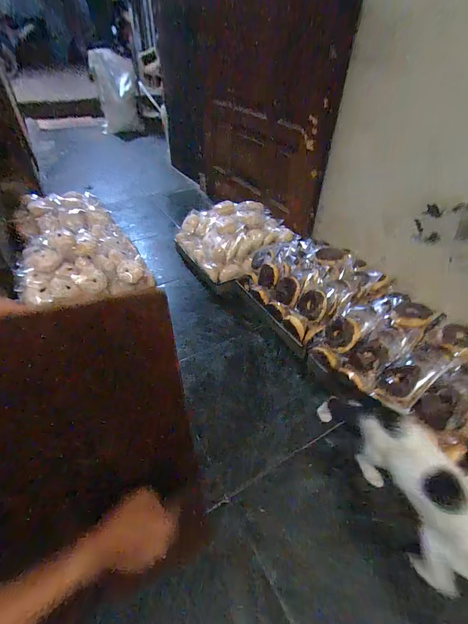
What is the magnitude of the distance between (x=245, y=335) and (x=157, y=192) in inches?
55.12

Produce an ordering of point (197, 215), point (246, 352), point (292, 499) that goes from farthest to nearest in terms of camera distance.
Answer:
point (197, 215), point (246, 352), point (292, 499)

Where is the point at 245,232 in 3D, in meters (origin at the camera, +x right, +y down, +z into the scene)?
(0.047, -0.316, 1.180)

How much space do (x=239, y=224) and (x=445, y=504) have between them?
1026 mm

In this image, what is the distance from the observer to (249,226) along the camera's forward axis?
4.018ft

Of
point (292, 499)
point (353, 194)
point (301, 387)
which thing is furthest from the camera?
point (353, 194)

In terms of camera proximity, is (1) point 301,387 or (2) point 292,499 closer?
(2) point 292,499

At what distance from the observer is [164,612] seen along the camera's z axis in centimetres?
56.4

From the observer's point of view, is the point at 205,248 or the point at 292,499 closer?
the point at 292,499

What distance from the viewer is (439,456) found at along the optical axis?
50.2 cm

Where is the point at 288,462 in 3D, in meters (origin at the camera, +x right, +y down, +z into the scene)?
(0.134, 0.373, 0.743)

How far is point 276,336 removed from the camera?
952 millimetres

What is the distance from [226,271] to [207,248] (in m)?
0.15

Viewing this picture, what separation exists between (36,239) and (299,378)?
3.415 ft

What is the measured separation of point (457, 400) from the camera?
671 millimetres

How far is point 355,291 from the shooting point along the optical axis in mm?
950

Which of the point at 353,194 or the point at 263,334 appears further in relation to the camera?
the point at 353,194

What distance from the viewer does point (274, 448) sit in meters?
0.77

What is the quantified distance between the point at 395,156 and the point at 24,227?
4.825 feet

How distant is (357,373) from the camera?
772 millimetres

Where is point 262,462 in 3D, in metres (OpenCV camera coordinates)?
(0.070, 0.377, 0.747)

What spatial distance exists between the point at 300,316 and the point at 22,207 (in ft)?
4.21

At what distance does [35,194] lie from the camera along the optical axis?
1.39 metres
